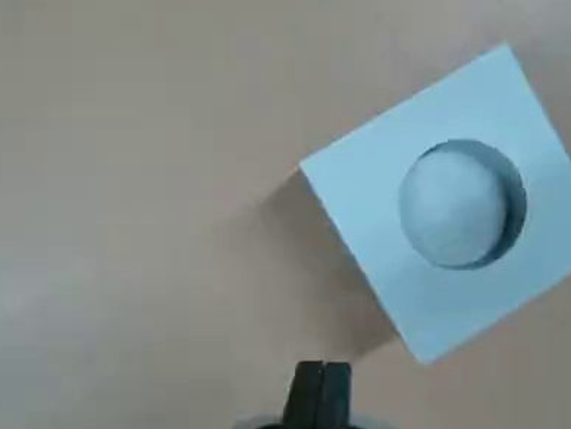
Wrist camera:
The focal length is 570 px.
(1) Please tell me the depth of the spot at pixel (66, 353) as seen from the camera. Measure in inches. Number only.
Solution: 11.9
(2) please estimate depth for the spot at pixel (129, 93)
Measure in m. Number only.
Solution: 0.292
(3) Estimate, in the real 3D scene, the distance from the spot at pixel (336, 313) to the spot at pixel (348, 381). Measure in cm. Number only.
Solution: 15.8
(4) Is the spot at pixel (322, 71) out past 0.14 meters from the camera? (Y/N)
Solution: Y
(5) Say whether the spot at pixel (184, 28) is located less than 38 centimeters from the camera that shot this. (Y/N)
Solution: Y
